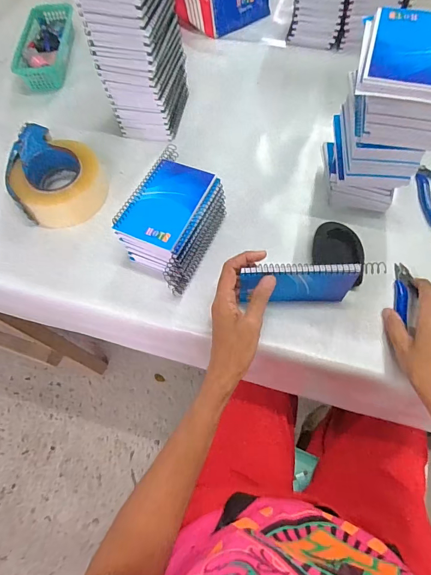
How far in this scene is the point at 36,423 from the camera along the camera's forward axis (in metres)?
1.116

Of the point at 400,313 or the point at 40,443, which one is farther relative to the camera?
the point at 40,443

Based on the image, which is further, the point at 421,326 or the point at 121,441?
the point at 121,441

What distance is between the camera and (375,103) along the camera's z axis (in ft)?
1.246

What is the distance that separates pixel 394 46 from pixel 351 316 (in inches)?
11.75

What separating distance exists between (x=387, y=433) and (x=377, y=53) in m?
0.534

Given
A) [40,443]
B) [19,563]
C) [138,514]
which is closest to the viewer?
[138,514]

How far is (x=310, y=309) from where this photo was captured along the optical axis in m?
0.450

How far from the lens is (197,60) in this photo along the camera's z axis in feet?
2.198

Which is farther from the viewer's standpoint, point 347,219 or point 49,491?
point 49,491

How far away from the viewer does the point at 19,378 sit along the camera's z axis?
45.90 inches

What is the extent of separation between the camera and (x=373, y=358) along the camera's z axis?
42.6 centimetres

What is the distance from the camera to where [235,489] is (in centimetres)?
50.1

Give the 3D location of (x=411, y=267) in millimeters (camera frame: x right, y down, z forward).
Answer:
(257, -27, 471)

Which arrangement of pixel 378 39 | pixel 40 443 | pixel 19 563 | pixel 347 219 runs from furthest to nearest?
1. pixel 40 443
2. pixel 19 563
3. pixel 347 219
4. pixel 378 39

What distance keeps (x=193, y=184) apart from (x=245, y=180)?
0.130 metres

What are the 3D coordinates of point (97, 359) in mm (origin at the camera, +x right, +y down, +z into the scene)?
(-387, 236, 1180)

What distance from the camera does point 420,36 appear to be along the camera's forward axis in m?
0.376

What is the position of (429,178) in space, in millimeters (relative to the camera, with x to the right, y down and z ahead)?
(316, -162, 530)

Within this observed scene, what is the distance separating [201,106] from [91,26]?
8.69 inches

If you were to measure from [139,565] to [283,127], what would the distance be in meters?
0.634

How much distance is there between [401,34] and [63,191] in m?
0.452

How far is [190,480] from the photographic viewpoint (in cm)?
35.4
